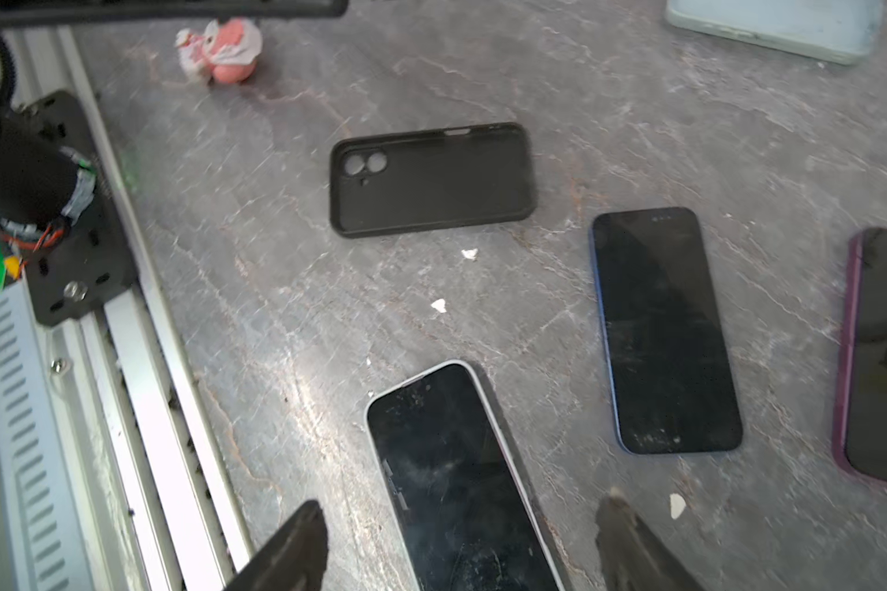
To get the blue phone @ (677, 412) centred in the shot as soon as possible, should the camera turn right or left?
right

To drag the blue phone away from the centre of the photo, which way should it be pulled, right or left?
right

